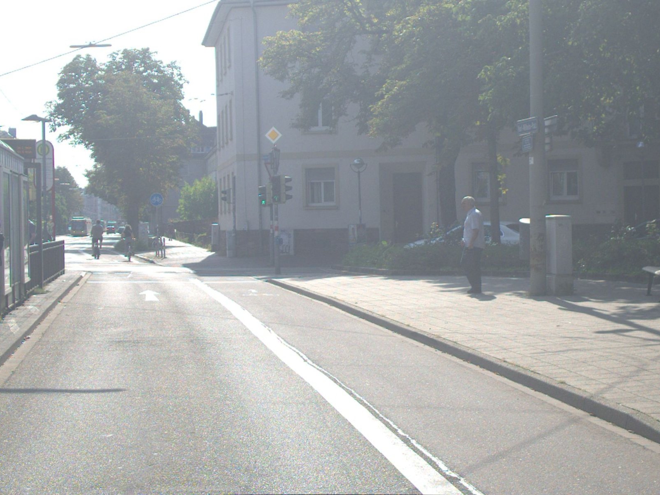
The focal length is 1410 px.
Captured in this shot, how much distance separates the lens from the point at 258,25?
56883 mm

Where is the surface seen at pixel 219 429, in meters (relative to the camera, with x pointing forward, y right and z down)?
(10.37, -0.81, 1.33)

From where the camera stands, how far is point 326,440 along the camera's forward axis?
395 inches

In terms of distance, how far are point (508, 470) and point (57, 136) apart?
2725 centimetres

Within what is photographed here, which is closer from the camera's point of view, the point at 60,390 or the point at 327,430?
the point at 327,430

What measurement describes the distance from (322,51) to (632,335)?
35.7 metres

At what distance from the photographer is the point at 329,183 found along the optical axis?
5694cm

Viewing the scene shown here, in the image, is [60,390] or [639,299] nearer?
[60,390]

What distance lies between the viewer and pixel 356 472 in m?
8.84

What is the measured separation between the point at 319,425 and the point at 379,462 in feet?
5.47

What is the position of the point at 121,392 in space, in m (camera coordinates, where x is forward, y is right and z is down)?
(12.59, -1.86, 1.29)

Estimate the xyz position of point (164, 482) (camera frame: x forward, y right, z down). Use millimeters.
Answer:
(8360, -977, 1379)

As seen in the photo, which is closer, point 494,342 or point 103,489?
point 103,489

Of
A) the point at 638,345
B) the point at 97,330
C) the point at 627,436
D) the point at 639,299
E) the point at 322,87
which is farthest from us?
the point at 322,87

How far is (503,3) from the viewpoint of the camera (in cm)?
3209

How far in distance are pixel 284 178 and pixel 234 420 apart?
4130cm

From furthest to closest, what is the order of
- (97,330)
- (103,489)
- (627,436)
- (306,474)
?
(97,330)
(627,436)
(306,474)
(103,489)

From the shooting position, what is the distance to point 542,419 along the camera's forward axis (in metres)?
11.0

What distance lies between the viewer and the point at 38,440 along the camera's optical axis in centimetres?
989

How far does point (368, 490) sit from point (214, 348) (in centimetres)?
867

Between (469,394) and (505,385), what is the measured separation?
2.62 ft

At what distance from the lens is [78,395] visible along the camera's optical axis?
12314 millimetres

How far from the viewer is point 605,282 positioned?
26.3m
